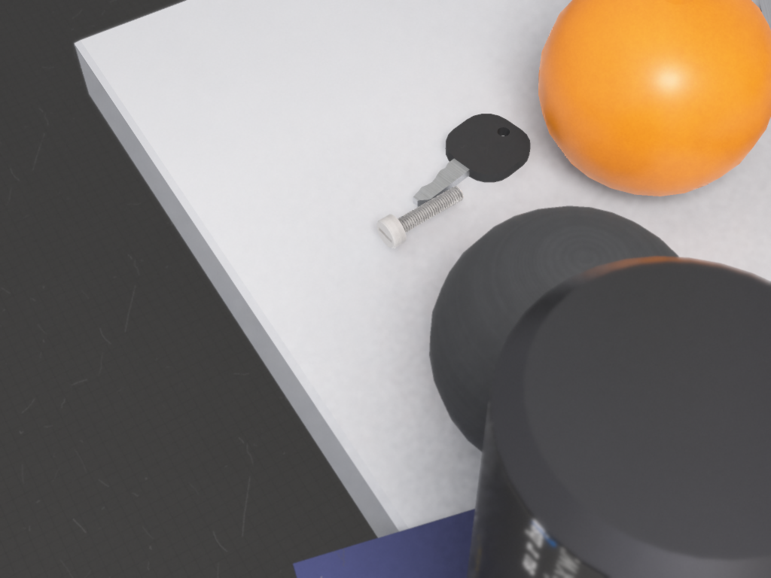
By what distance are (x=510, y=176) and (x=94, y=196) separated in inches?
35.81

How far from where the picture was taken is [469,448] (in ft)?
0.969

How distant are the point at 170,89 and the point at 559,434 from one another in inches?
10.54

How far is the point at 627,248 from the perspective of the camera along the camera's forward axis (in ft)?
0.819

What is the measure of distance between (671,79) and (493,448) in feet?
0.593

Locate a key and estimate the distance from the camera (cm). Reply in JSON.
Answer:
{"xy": [479, 154], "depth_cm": 35.4}

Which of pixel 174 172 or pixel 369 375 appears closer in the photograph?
pixel 369 375

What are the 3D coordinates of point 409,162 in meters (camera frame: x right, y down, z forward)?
(0.008, -0.040, 0.357)

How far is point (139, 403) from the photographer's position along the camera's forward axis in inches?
40.87

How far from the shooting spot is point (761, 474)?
0.139 m

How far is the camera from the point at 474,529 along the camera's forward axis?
180mm

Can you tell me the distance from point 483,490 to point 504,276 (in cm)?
9.2

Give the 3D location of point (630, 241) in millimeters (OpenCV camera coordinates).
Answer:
(55, -11, 252)

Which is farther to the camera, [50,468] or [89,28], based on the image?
[89,28]

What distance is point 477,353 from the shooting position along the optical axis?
0.816 ft

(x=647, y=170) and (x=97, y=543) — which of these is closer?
(x=647, y=170)

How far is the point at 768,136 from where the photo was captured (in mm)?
363

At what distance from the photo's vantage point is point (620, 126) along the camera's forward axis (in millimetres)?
308
